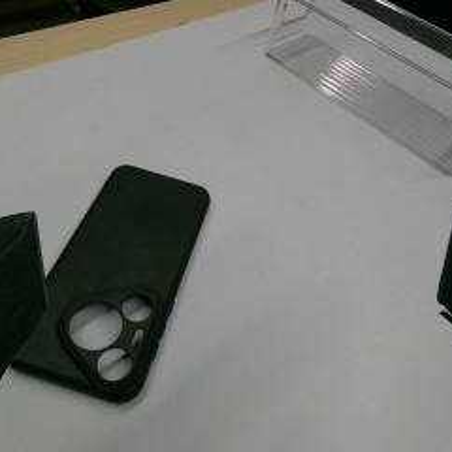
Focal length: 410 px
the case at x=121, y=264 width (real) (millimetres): 74
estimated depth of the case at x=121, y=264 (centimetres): 25.7
